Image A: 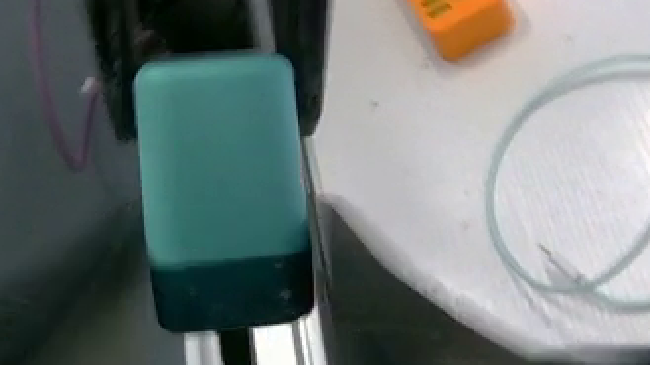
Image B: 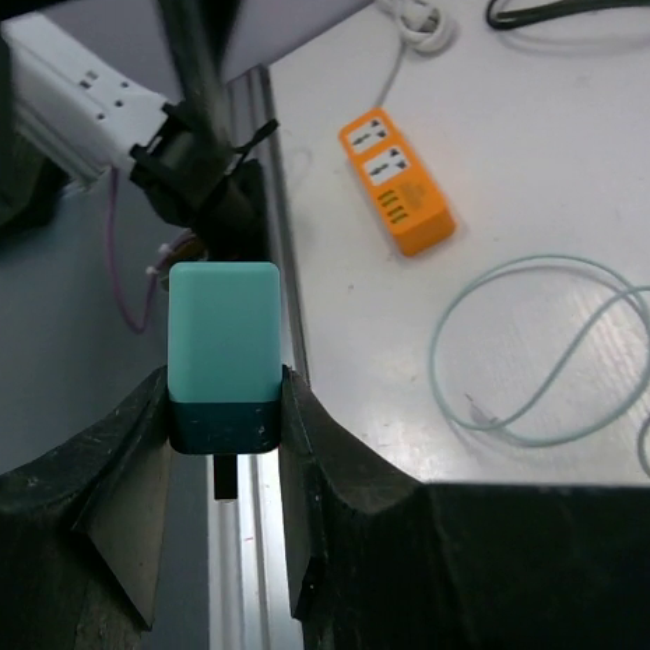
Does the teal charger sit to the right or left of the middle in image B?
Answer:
left
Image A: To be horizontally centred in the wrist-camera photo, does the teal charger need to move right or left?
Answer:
right
